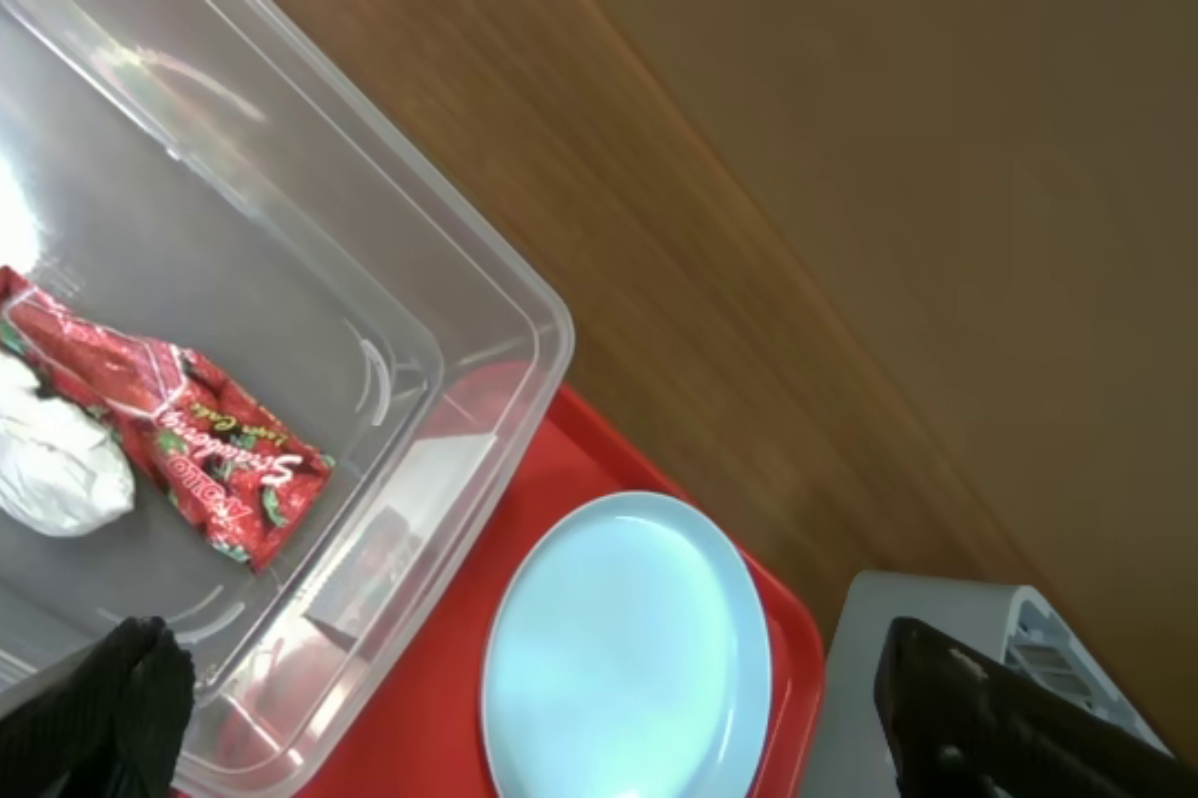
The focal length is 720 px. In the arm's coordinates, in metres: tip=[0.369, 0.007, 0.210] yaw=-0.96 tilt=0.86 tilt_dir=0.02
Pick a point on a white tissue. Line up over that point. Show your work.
White tissue: at (45, 453)
Where the gripper would land: (219, 597)
Gap right in the image ≈ -0.062 m
Gap up in the image ≈ 0.046 m
Image right, in the arm's axes = (cos(yaw), sin(yaw)) = (cos(-0.96), sin(-0.96)) = (0.574, -0.819)
Image up, in the arm's axes = (-sin(yaw), cos(yaw)) = (0.819, 0.574)
Move = gap right · image right + gap up · image up = -0.062 · (0.574, -0.819) + 0.046 · (0.819, 0.574) = (0.002, 0.077) m
New position = tip + move = (0.369, 0.007) + (0.002, 0.077) = (0.371, 0.084) m
Length of the move = √(0.002² + 0.077²) = 0.077 m
Lined up already (within 0.02 m)? 0.077 ≥ 0.02, so no
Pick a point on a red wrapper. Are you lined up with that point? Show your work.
Red wrapper: at (156, 422)
Where the gripper would land: (219, 597)
Gap right in the image ≈ -0.030 m
Gap up in the image ≈ 0.063 m
Image right, in the arm's axes = (cos(yaw), sin(yaw)) = (cos(-0.96), sin(-0.96)) = (0.574, -0.819)
Image up, in the arm's axes = (-sin(yaw), cos(yaw)) = (0.819, 0.574)
Move = gap right · image right + gap up · image up = -0.030 · (0.574, -0.819) + 0.063 · (0.819, 0.574) = (0.034, 0.061) m
New position = tip + move = (0.369, 0.007) + (0.034, 0.061) = (0.403, 0.068) m
Length of the move = √(0.034² + 0.061²) = 0.070 m
Lined up (within 0.02 m)? 0.070 ≥ 0.02, so no
